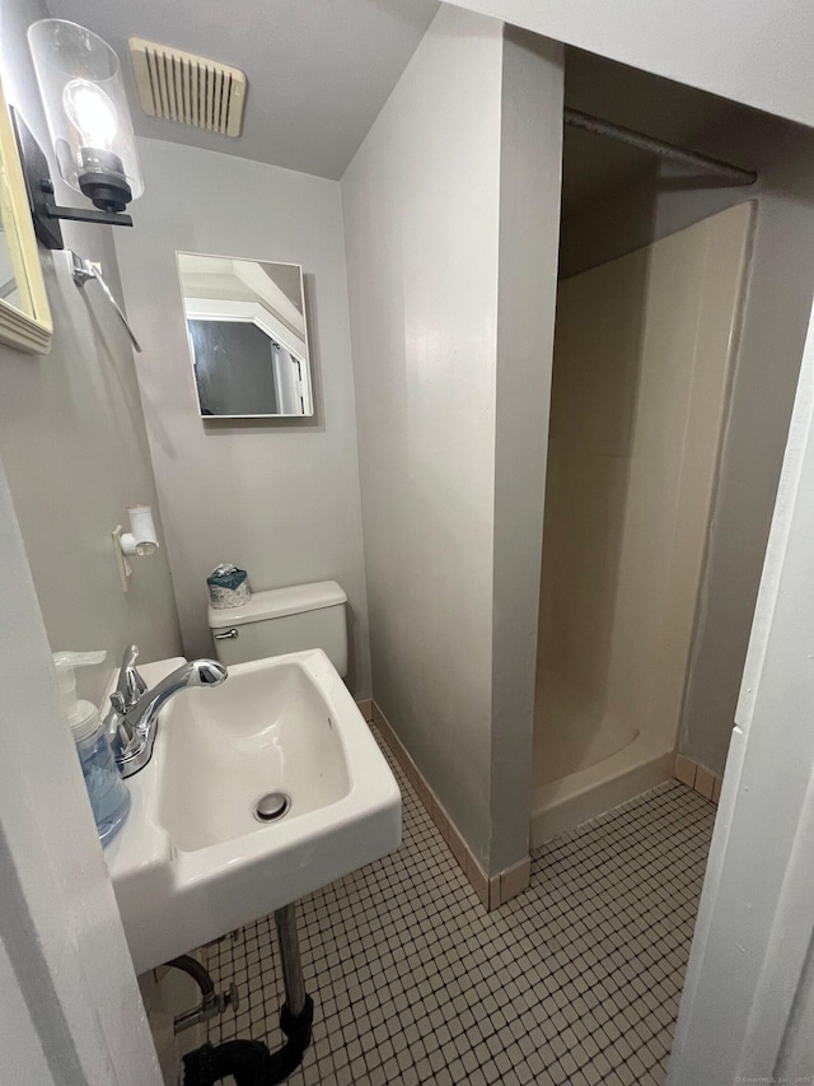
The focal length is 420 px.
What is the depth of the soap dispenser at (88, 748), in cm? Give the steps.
Endpoints: (69, 651), (109, 842)
Actual size ≈ 25.6 cm
Apparent size = sqrt((109 - 69)^2 + (842 - 651)^2) = 195 px
Depth = focal length * actual size / apparent size = 420 * 25.6 / 195 = 55.1 cm
